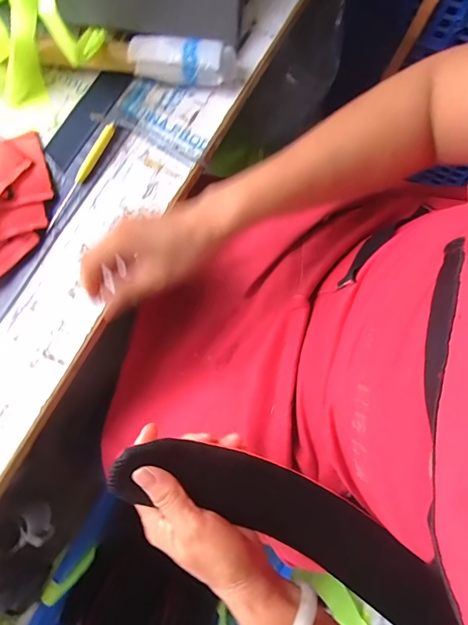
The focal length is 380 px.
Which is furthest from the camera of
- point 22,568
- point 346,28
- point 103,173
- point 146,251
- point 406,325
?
point 22,568

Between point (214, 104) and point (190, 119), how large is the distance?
3.4 cm

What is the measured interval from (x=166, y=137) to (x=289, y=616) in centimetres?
46.9

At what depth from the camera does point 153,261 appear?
321 millimetres

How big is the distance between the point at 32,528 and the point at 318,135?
91.5 cm

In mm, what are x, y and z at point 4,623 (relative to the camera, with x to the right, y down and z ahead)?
(-496, 670, 817)

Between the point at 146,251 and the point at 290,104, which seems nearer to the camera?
the point at 146,251

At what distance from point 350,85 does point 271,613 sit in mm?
834

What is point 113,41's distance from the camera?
44.0 centimetres

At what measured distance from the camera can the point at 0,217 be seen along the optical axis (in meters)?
0.387

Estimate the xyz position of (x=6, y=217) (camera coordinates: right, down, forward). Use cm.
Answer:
(-23.5, -9.8, 39.1)

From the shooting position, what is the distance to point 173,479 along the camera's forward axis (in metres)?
0.289

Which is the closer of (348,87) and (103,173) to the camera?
(103,173)

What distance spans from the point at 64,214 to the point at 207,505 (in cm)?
33.2

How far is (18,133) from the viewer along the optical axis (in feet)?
1.426

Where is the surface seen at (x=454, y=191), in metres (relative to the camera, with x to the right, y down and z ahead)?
(0.233, -0.128, 0.400)

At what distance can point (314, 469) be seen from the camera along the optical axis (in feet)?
1.187

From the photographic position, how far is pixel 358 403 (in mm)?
304

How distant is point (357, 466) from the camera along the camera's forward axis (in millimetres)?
311

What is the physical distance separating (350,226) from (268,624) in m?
0.361

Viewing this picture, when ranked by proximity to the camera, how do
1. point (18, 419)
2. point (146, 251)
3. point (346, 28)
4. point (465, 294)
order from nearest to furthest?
point (465, 294) < point (146, 251) < point (18, 419) < point (346, 28)

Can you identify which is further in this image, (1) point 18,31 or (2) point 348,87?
(2) point 348,87

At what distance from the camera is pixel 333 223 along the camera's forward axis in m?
0.420
